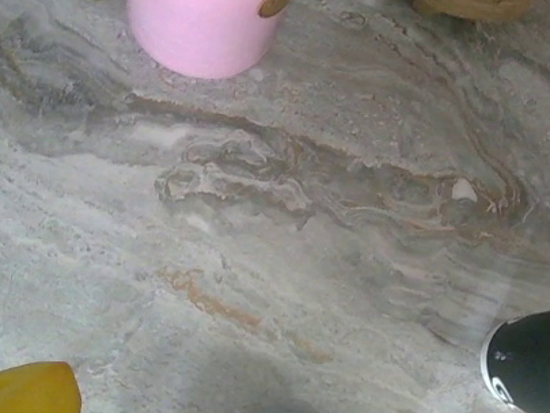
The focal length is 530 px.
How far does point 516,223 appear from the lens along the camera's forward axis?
1.320ft

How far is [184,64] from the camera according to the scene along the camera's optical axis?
0.364m

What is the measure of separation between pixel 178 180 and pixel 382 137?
0.152 metres

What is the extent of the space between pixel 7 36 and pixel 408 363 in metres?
0.344

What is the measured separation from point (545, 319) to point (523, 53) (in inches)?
9.61

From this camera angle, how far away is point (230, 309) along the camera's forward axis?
350mm

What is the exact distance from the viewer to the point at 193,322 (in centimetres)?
34.5

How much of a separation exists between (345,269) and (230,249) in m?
0.081

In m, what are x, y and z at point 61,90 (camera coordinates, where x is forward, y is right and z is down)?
(0.359, -0.138, -0.076)

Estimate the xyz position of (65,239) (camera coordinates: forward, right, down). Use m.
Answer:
(0.341, -0.127, 0.020)

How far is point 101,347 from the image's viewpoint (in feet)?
1.091

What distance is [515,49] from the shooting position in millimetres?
438

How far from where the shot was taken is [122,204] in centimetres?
35.2

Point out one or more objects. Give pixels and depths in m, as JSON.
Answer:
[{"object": "dark paper cup", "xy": [543, 368], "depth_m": 0.286}]

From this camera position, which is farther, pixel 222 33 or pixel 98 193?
pixel 98 193

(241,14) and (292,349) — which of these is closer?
(241,14)

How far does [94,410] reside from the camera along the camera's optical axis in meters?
0.325

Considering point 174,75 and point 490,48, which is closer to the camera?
point 174,75
